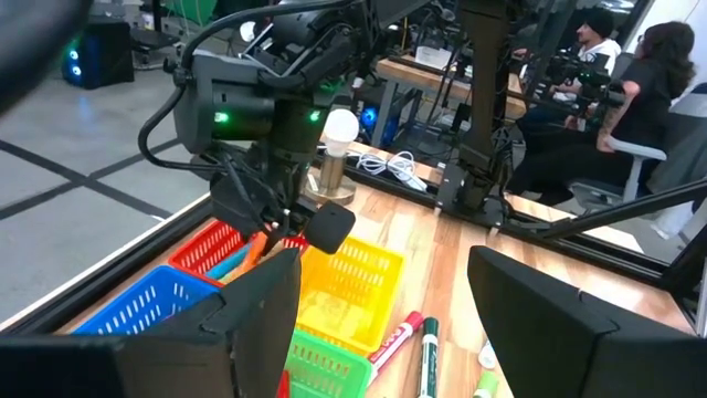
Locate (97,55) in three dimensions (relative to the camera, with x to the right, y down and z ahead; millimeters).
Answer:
(-2209, -1254, 3029)

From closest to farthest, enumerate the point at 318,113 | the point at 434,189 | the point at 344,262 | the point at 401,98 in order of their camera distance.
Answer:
the point at 318,113, the point at 344,262, the point at 434,189, the point at 401,98

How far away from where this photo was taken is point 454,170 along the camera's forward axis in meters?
0.774

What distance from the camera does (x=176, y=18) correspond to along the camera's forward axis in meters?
4.868

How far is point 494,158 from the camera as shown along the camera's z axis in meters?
0.577

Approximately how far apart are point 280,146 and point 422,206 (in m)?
0.410

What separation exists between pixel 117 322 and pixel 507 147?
1.845 feet

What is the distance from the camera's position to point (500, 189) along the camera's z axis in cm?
63.3

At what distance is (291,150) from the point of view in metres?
0.323

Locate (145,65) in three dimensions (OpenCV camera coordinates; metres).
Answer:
(-2.236, -1.450, 3.765)

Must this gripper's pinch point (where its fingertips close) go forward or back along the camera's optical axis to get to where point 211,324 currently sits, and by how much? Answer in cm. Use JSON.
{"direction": "back", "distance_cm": 4.9}

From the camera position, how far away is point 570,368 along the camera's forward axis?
2.54 inches

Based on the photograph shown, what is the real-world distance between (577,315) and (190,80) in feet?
0.900

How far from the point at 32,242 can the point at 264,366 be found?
1.974m

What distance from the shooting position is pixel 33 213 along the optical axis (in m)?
1.647

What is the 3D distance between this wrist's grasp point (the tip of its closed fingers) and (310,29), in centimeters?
23.5

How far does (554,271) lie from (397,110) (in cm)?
208.7

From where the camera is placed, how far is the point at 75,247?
1.526 m

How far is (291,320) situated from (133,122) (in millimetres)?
3115

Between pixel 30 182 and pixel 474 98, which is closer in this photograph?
pixel 474 98

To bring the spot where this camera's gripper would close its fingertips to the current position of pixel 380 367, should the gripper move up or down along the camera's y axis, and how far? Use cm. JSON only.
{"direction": "down", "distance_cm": 15.0}

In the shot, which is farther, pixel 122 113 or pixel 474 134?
pixel 122 113

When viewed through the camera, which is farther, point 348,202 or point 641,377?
point 348,202

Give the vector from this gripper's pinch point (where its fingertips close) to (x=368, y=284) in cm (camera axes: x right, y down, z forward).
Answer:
(0.6, 8.7, 35.4)

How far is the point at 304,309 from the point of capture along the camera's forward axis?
0.417 metres

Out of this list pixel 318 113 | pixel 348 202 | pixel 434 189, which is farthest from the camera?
pixel 434 189

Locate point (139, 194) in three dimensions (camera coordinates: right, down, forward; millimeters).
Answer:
(-1178, -45, 1938)
